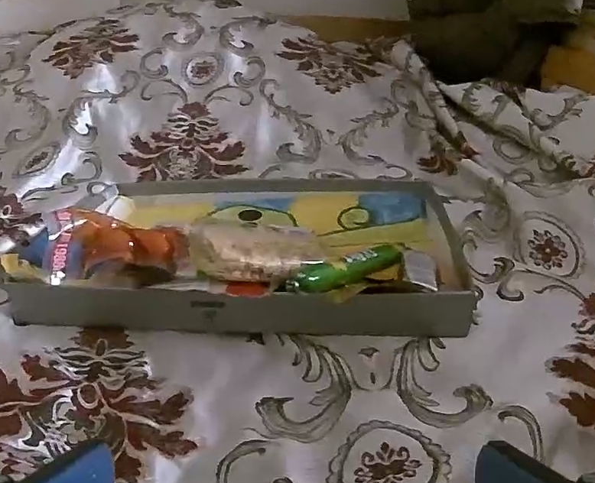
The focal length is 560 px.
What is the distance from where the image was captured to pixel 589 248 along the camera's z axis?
46.2cm

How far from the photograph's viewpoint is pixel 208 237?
0.401 meters

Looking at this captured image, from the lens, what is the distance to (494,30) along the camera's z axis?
85.1cm

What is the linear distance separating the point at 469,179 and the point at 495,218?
0.103 metres

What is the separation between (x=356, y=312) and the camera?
1.256 ft

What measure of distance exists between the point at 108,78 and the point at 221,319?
0.552 metres

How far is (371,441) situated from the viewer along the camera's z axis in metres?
0.303

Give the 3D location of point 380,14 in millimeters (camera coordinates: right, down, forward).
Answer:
(196, -547, 1279)

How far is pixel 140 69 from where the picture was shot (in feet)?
2.683

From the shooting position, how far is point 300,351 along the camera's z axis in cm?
38.9

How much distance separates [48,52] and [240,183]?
0.503 meters

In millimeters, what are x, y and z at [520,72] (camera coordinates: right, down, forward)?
(356, -280, 840)

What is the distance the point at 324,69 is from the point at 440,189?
301 mm

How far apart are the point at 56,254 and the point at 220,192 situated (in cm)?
26.3

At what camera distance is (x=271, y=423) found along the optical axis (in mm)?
329

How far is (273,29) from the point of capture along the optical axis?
937mm

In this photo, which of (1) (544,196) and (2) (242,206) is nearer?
(1) (544,196)

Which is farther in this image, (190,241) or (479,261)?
(479,261)

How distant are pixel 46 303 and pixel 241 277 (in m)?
0.156

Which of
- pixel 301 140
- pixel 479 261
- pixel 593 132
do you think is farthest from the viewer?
pixel 301 140

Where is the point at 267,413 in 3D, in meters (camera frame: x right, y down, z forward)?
(-0.019, 0.106, 0.339)

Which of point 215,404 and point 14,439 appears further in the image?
point 215,404

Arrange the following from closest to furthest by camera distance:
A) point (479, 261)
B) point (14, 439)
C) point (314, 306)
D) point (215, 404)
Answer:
1. point (14, 439)
2. point (215, 404)
3. point (314, 306)
4. point (479, 261)
